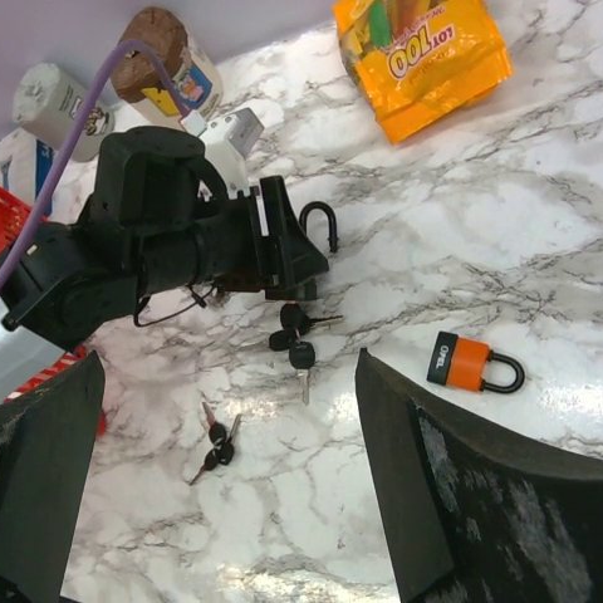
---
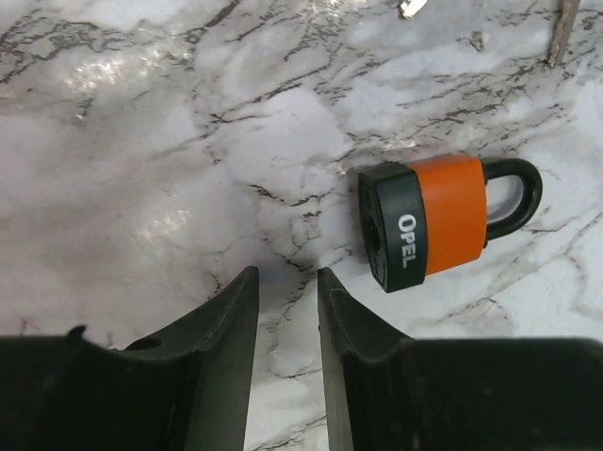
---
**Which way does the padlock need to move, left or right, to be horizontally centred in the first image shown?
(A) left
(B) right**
(A)

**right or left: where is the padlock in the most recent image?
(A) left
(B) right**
(B)

